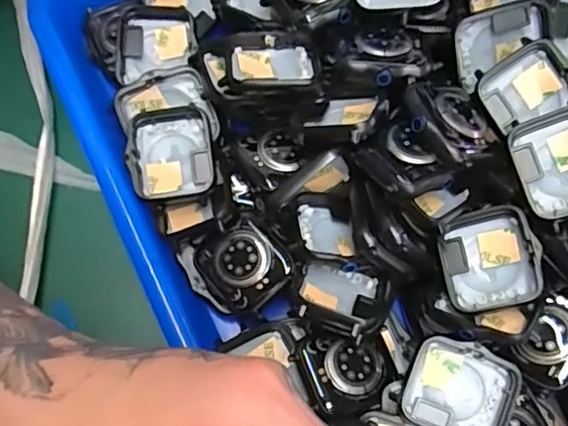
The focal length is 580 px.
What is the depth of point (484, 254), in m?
0.235
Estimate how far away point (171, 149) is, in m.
0.258
